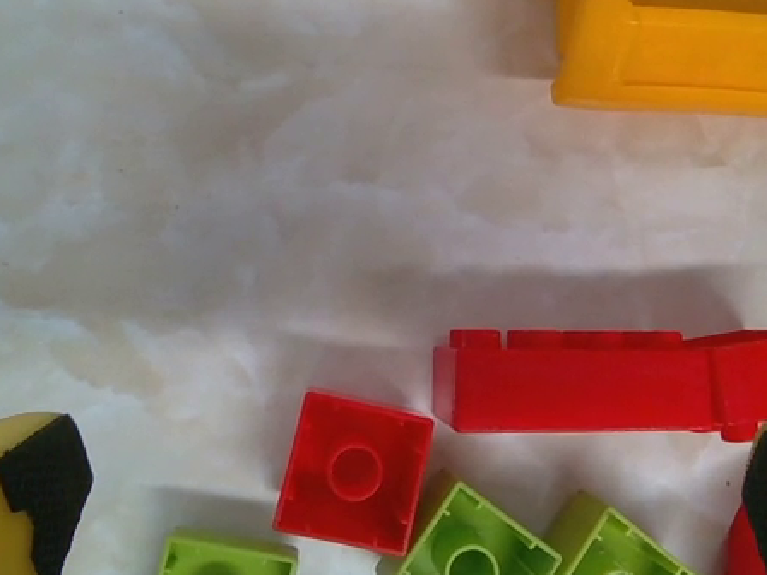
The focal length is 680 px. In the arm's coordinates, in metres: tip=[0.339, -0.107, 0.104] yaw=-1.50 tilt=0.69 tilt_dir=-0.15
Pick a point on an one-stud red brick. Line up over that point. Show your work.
One-stud red brick: pixel (356, 471)
Going straight down, the gripper lands at: (360, 410)
Error right in the image ≈ -0.001 m
Error up in the image ≈ -0.014 m
Image right, in the arm's axes = (cos(yaw), sin(yaw)) = (cos(-1.50), sin(-1.50)) = (0.071, -0.997)
Image up, in the arm's axes = (-sin(yaw), cos(yaw)) = (0.997, 0.071)
Move = error right × image right + error up × image up = -0.001 × (0.071, -0.997) + (-0.014) × (0.997, 0.071) = (-0.014, 0.000) m
Goal = tip + move = (0.339, -0.107) + (-0.014, 0.000) = (0.325, -0.107) m
Distance to move = √((-0.014)² + 0.000²) = 0.014 m
Lined up to begin with (within 0.02 m)? 0.014 < 0.02, so yes
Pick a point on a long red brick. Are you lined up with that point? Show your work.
Long red brick: pixel (625, 380)
Going straight down, the gripper lands at: (360, 410)
Error right in the image ≈ 0.063 m
Error up in the image ≈ 0.008 m
Image right, in the arm's axes = (cos(yaw), sin(yaw)) = (cos(-1.50), sin(-1.50)) = (0.071, -0.997)
Image up, in the arm's axes = (-sin(yaw), cos(yaw)) = (0.997, 0.071)
Move = error right × image right + error up × image up = 0.063 × (0.071, -0.997) + 0.008 × (0.997, 0.071) = (0.012, -0.062) m
Goal = tip + move = (0.339, -0.107) + (0.012, -0.062) = (0.351, -0.169) m
Distance to move = √(0.012² + (-0.062)²) = 0.063 m
Lined up (within 0.02 m)? 0.063 ≥ 0.02, so no
